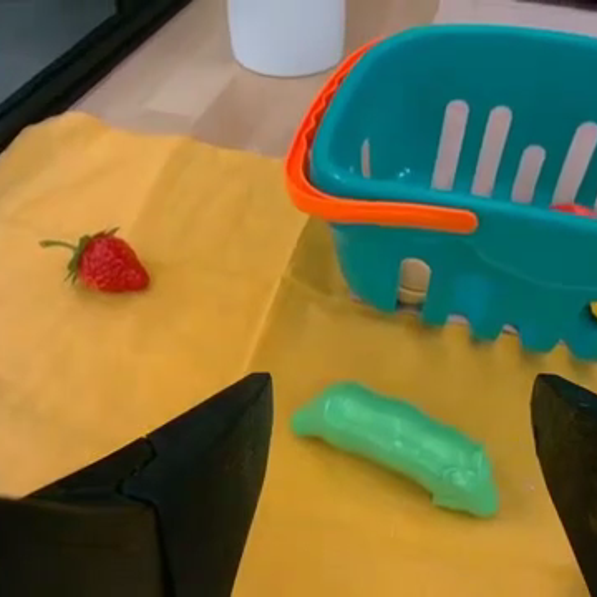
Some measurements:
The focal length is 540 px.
Q1. How much further along its pointing direction must the tool tip go to reach the level of the strawberry?
A1. 166 millimeters

Q2. Are the gripper fingertips closer than 65 millimeters to the green pod? Return a boolean.
A2. false

Q3. Looking at the image, is the strawberry situated on the gripper's left or right?
A3. left

